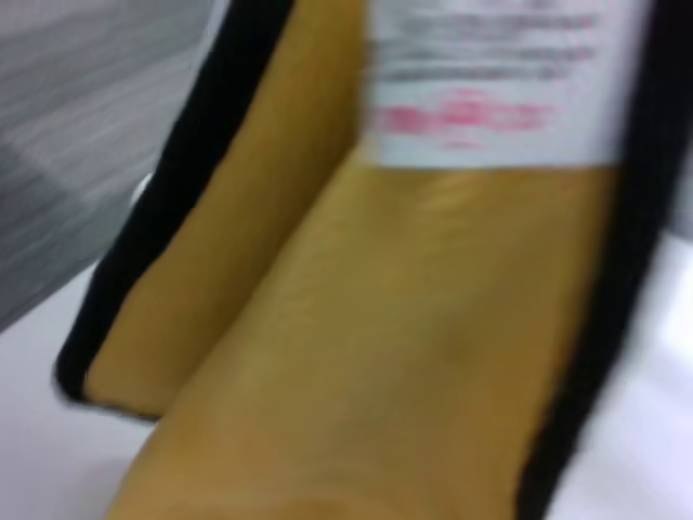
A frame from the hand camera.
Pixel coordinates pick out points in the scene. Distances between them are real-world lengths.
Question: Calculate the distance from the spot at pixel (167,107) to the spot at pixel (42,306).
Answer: 1490 mm.

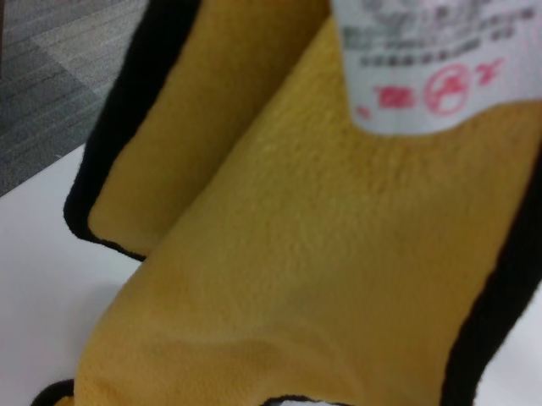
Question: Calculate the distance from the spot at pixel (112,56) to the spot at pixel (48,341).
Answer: 1410 mm.

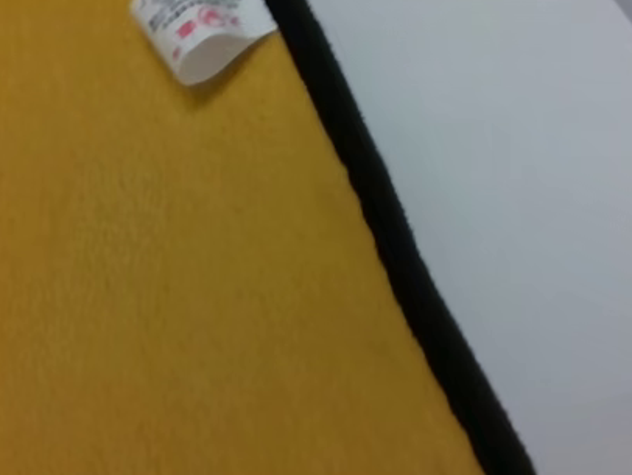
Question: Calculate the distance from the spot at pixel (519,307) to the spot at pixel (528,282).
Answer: 12 mm.

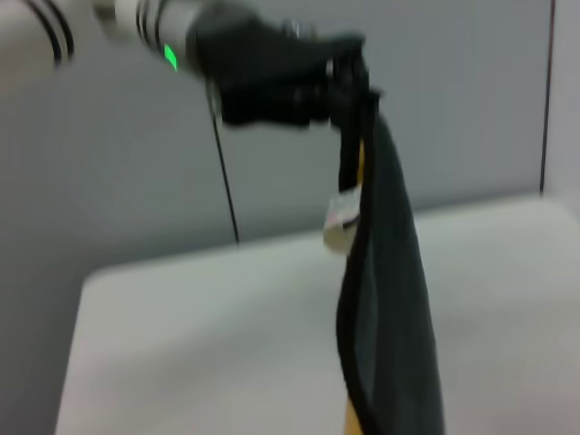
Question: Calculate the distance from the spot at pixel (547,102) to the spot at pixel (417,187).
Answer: 179 mm.

